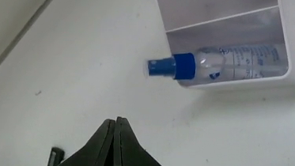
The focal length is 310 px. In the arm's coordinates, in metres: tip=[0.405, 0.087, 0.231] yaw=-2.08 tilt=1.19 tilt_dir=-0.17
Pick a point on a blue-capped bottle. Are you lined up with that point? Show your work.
Blue-capped bottle: at (233, 62)
Going straight down, the gripper lands at: (257, 133)
Offset right in the picture ≈ 0.008 m, ignoring height (the point only appears left of the landing spot because of the viewpoint)
Offset up in the picture ≈ 0.056 m
Picture right, in the arm's axes = (cos(yaw), sin(yaw)) = (cos(-2.08), sin(-2.08)) = (-0.487, -0.873)
Picture up, in the arm's axes = (-sin(yaw), cos(yaw)) = (0.873, -0.487)
Move = offset right × picture right + offset up × picture up = 0.008 × (-0.487, -0.873) + 0.056 × (0.873, -0.487) = (0.045, -0.034) m
Target = tip + move = (0.405, 0.087) + (0.045, -0.034) = (0.450, 0.053) m
Length of the move = √(0.045² + (-0.034)²) = 0.056 m
Lined up (within 0.02 m)? 0.056 ≥ 0.02, so no
